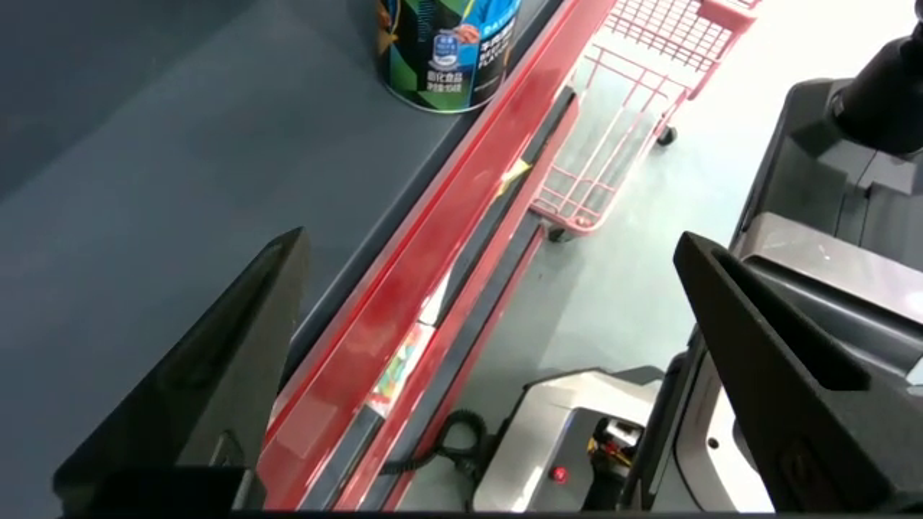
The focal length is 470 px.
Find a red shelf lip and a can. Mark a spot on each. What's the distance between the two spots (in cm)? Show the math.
Red shelf lip: pixel (328, 388), depth ~ 18.9 cm
Can: pixel (443, 36), depth ~ 20.9 cm
Gap in the image plane ~ 15.8 cm
Depth gap = 20.9 - 18.9 = 2.0 cm
Straight-line distance = sqrt(gap in the image plane**2 + depth gap**2) = sqrt(15.8**2 + 2.0**2) = 15.9 cm
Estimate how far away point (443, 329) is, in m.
0.640
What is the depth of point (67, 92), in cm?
23.2
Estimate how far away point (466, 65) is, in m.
0.224
